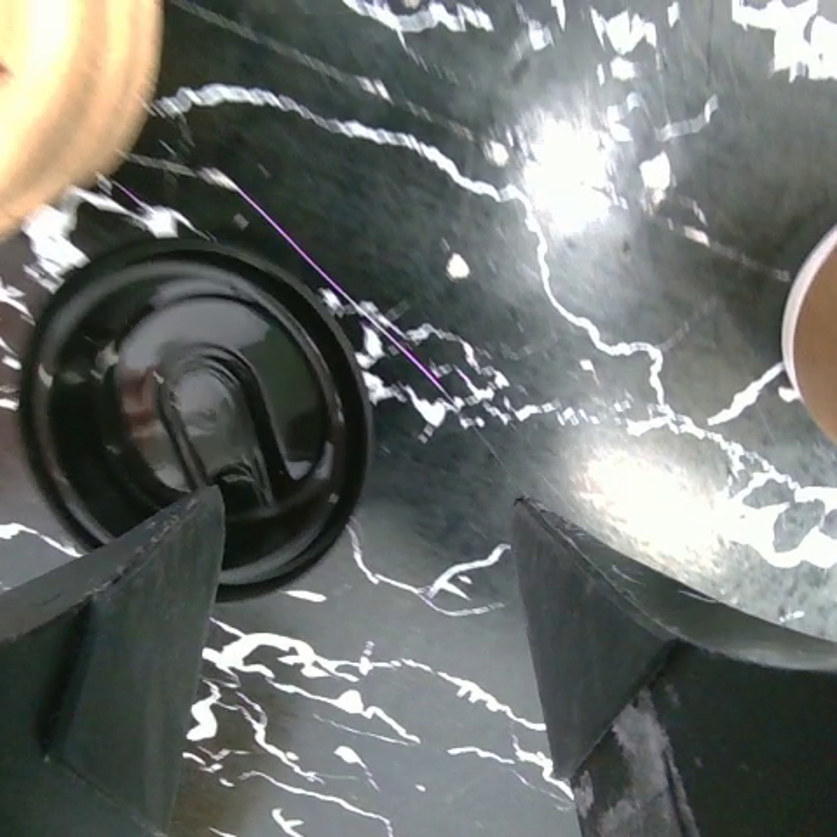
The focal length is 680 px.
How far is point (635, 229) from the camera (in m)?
0.157
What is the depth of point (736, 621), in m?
0.081
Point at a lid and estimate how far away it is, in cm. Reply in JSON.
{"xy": [185, 370], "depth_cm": 18.1}
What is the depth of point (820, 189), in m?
0.150
